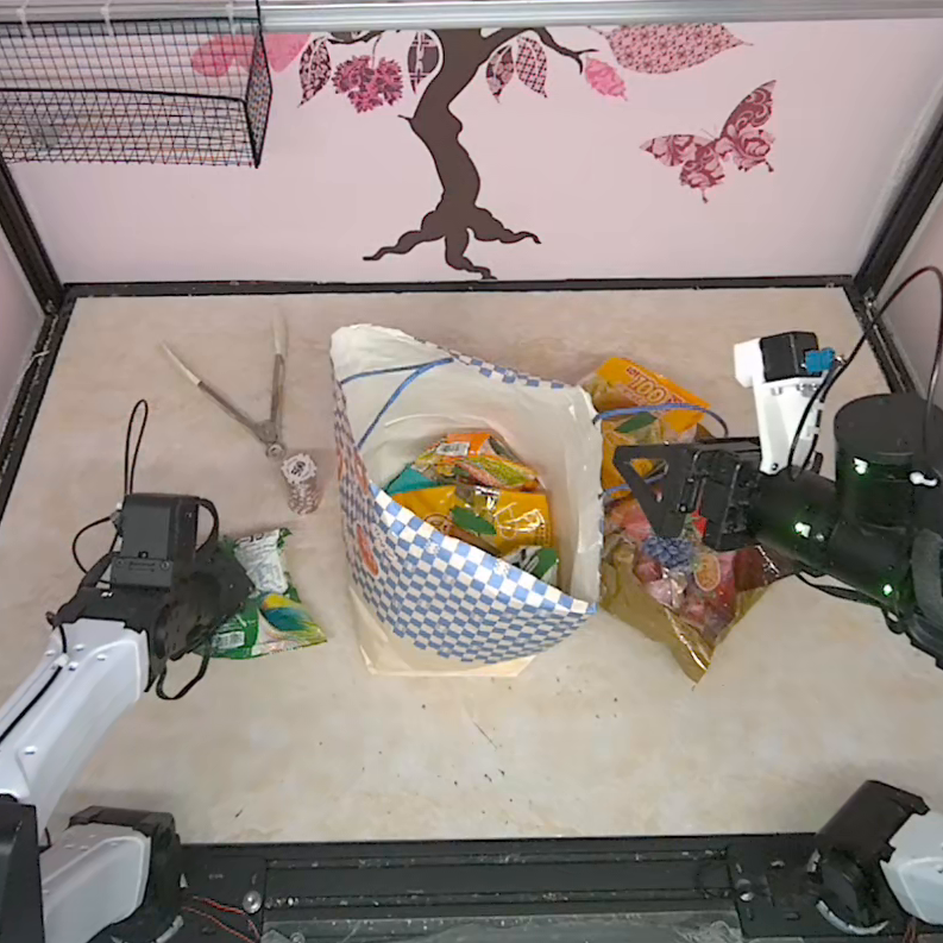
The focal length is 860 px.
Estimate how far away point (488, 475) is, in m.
0.928
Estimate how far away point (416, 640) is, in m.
0.818
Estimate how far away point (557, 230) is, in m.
1.227
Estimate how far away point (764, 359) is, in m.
0.575
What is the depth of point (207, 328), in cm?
120.3
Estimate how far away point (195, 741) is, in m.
0.859
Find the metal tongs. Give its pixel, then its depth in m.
(272, 442), 1.061 m
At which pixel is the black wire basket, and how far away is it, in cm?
(54, 95), 124.1 cm
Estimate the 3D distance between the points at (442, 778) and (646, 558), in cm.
29.6
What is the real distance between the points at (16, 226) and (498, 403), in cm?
70.1
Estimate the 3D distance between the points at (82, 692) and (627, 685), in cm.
55.7
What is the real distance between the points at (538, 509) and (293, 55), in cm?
59.3
